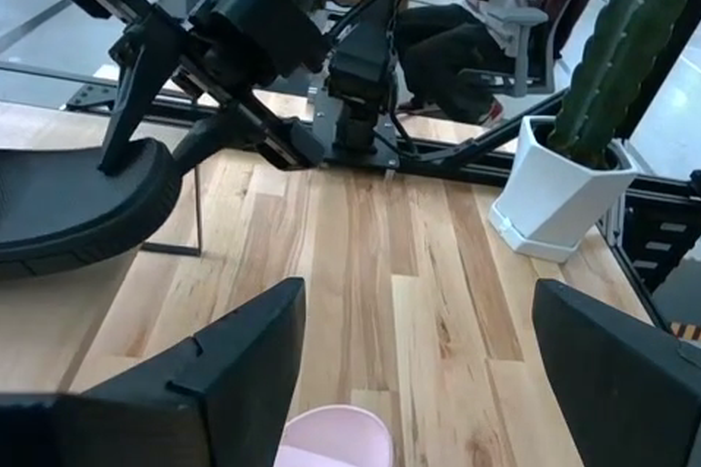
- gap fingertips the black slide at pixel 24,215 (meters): 0.27
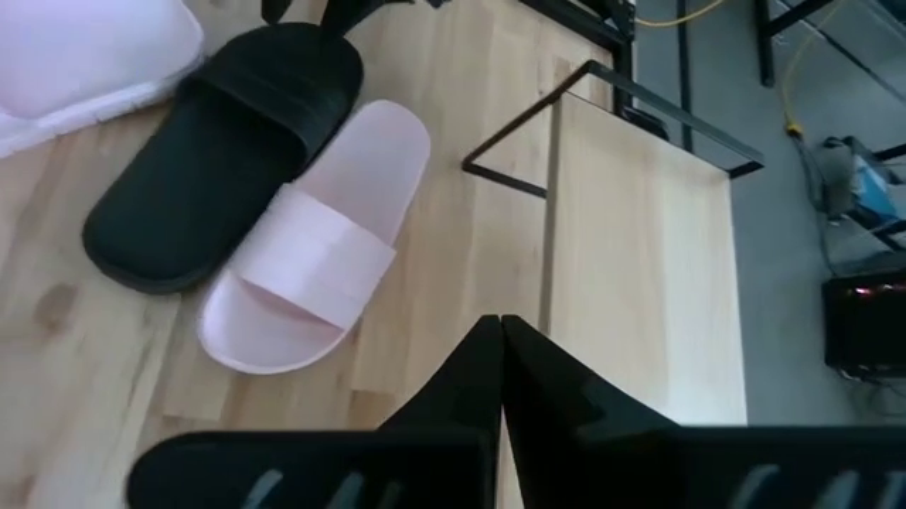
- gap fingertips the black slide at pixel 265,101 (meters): 0.29
